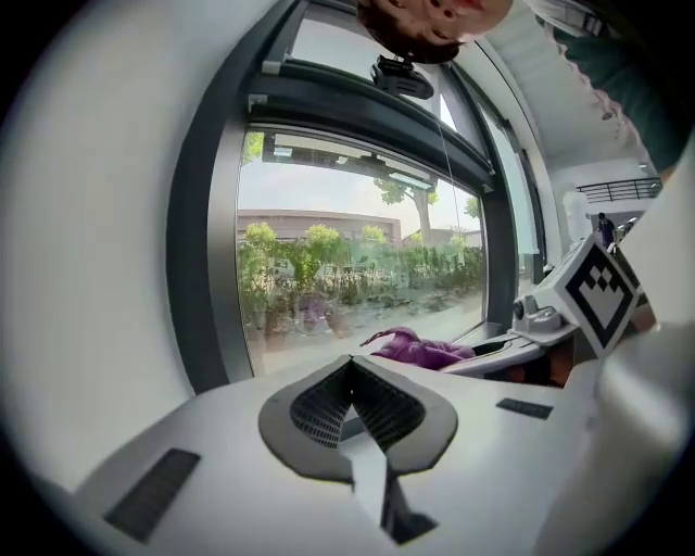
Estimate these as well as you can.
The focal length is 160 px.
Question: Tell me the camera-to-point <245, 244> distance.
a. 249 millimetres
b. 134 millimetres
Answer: a

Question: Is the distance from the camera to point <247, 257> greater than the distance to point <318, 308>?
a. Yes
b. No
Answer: b

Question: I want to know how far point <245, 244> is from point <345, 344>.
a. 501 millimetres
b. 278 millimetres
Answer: b

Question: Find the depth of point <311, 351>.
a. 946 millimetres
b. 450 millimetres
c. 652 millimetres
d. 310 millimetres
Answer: d

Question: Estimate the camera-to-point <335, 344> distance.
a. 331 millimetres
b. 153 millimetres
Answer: a

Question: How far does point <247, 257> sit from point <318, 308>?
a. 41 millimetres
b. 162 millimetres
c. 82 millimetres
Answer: b

